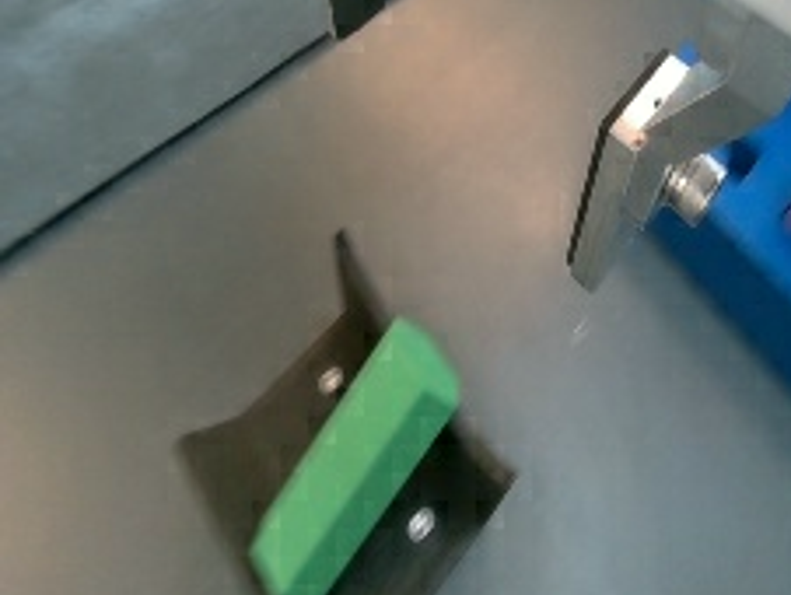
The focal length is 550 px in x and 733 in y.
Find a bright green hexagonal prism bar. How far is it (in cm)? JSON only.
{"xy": [358, 463], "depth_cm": 22.7}
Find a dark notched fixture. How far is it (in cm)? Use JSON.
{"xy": [260, 439], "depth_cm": 29.1}
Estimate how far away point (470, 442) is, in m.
0.245
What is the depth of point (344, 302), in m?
0.307
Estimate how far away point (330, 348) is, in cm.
31.5
